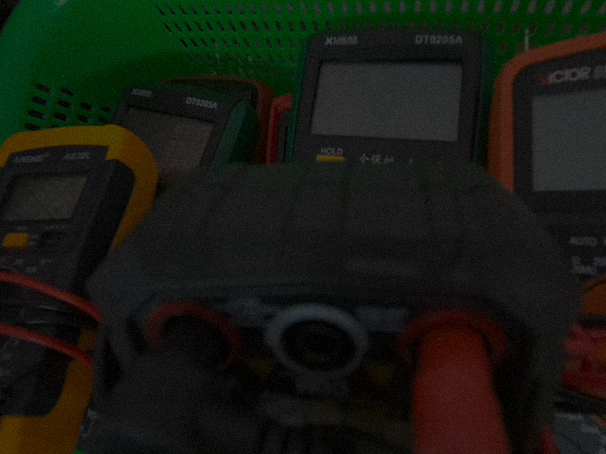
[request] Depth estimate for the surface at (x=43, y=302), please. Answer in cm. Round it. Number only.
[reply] 14
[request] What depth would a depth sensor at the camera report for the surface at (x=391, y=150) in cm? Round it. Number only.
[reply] 15
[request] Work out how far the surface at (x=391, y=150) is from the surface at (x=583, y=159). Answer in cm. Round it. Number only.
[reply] 7
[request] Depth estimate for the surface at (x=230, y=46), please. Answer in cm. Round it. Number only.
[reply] 23
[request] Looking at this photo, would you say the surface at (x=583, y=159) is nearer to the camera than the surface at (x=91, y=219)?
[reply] Yes.
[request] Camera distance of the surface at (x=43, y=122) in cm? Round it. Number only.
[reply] 22
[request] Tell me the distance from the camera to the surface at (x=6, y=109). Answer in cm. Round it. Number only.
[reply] 21
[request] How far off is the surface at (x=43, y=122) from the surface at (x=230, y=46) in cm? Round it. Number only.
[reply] 11
